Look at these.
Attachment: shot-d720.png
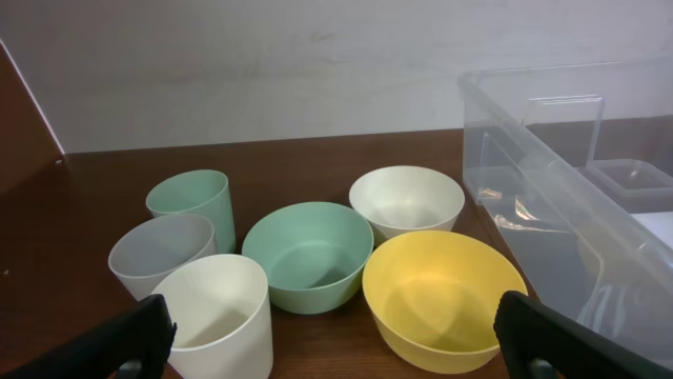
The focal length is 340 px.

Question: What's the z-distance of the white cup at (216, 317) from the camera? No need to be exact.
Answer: 262 millimeters

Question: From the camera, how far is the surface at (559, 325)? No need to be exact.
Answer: 71 millimeters

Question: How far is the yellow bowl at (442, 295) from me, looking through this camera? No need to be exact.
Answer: 302 millimeters

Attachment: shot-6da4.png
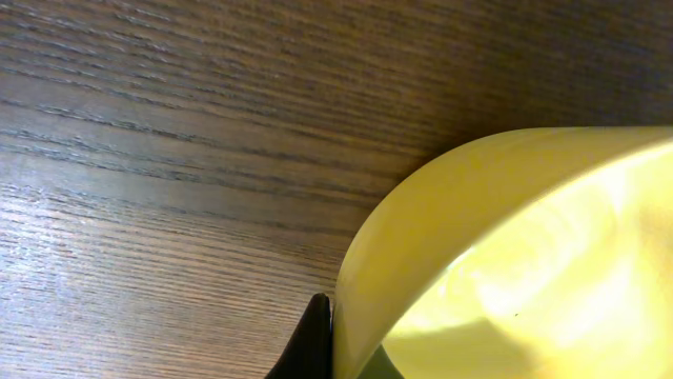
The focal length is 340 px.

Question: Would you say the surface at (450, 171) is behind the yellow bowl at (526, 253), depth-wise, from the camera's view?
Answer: No

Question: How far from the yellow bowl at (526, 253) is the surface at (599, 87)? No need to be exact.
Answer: 51 millimeters

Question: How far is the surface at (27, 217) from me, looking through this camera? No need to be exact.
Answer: 92 millimeters

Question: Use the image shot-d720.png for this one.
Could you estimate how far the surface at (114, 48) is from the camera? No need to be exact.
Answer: 557 millimeters

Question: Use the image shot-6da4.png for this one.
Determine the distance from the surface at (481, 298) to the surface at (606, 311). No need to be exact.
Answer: 47 millimeters

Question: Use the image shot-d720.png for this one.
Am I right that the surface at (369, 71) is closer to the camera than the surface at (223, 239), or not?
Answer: No

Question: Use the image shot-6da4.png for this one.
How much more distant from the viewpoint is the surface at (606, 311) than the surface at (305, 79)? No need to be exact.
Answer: 37 millimeters

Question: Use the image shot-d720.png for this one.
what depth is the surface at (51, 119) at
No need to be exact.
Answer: 624 millimeters

